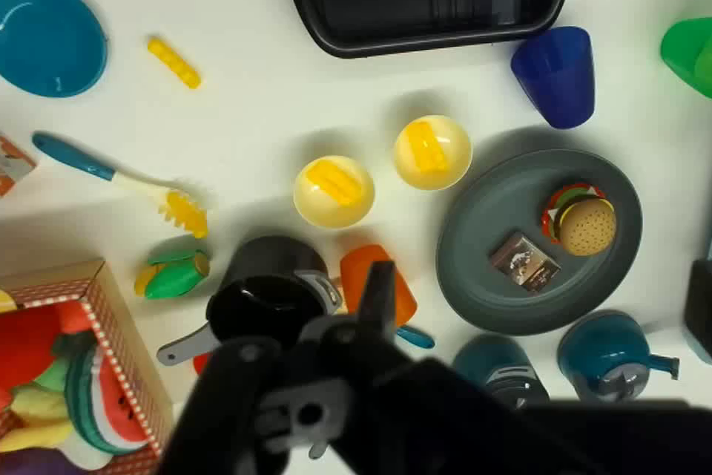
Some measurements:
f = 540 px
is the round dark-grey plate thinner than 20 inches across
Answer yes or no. yes
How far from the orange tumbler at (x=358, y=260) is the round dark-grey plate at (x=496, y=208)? 6.6 inches
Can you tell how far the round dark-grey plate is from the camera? 24.8 inches
